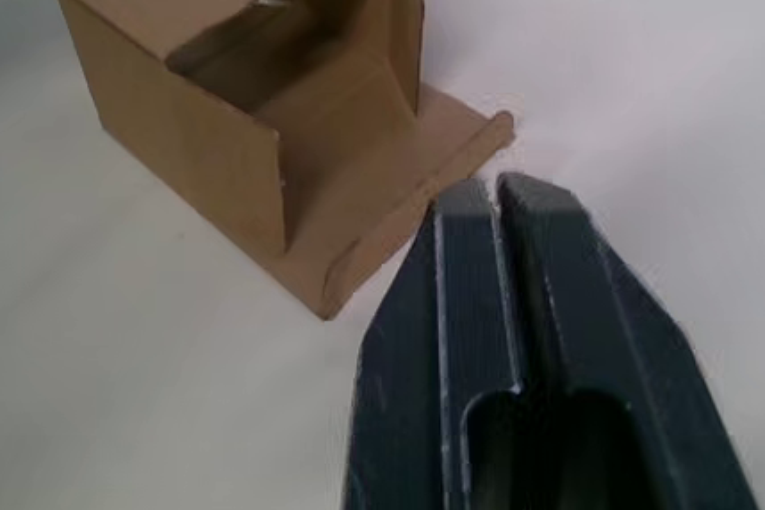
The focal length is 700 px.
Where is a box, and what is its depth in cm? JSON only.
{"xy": [305, 27], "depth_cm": 30.5}
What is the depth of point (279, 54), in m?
0.296
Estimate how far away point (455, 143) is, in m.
0.265
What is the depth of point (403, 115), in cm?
27.4
